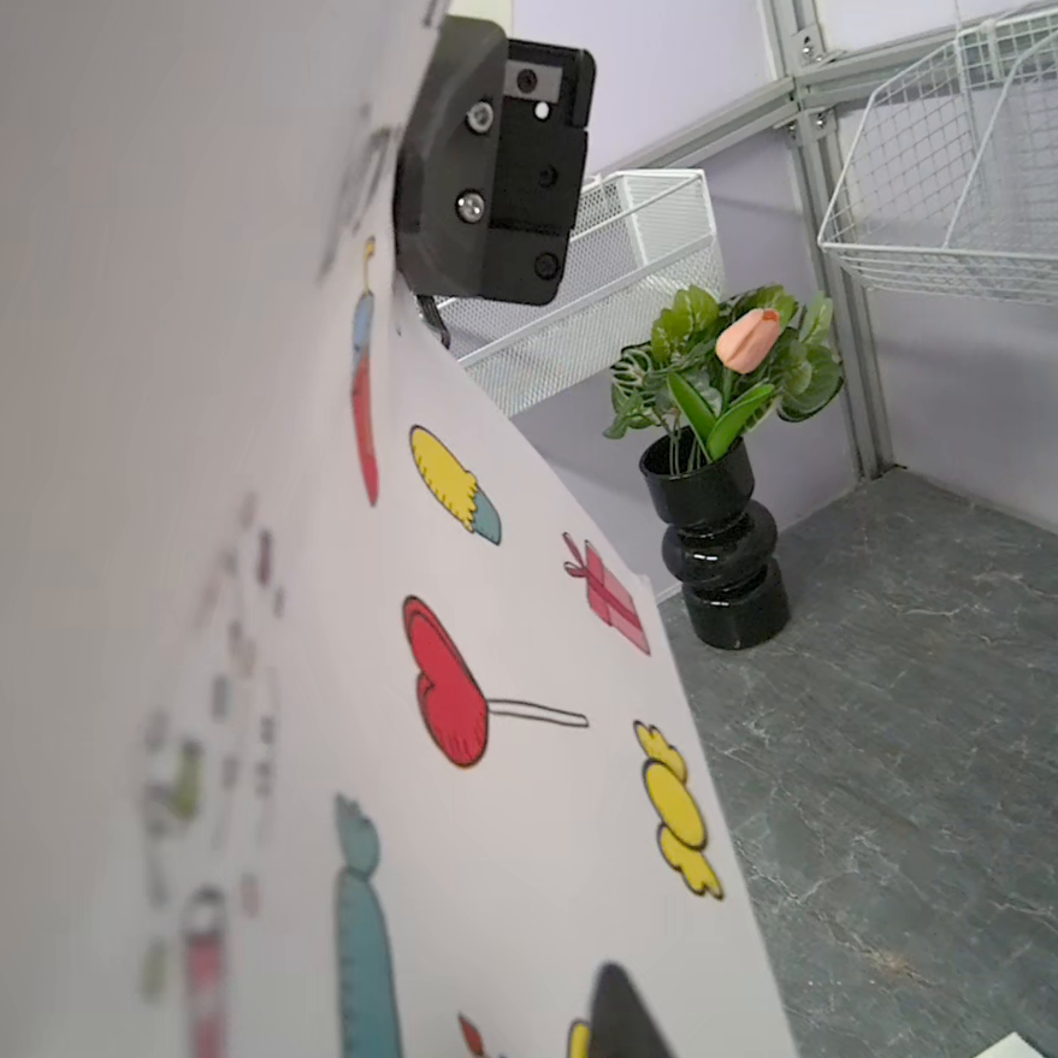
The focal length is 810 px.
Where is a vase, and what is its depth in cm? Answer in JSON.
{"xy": [723, 531], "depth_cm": 70.3}
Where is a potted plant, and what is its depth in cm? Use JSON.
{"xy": [739, 360], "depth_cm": 58.2}
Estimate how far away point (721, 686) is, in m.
0.721
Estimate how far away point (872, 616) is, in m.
0.714
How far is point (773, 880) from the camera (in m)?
0.555
